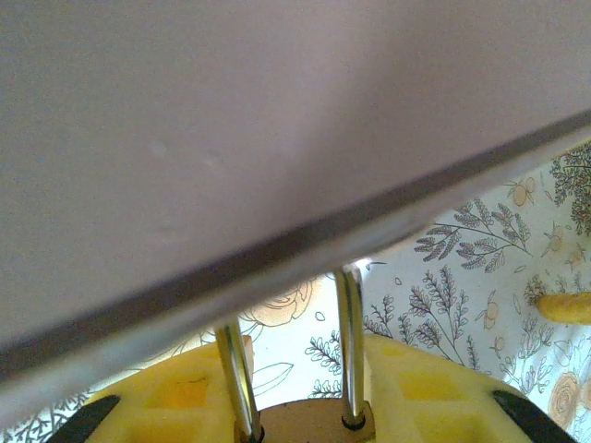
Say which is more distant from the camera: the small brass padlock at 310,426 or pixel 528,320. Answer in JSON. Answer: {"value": "pixel 528,320"}
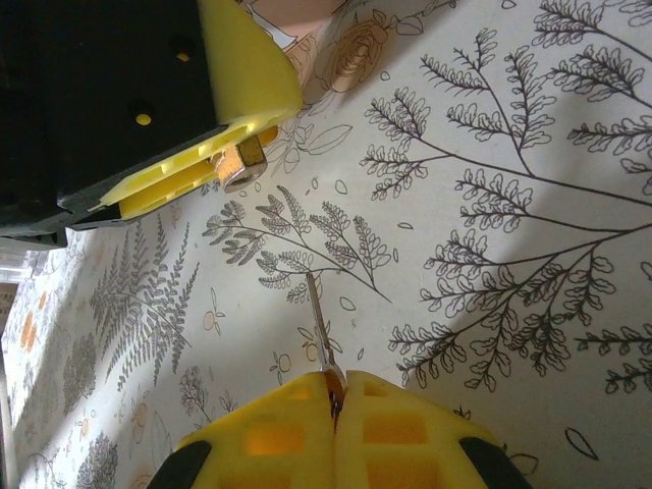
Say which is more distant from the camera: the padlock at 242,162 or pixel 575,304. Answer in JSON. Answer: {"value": "padlock at 242,162"}
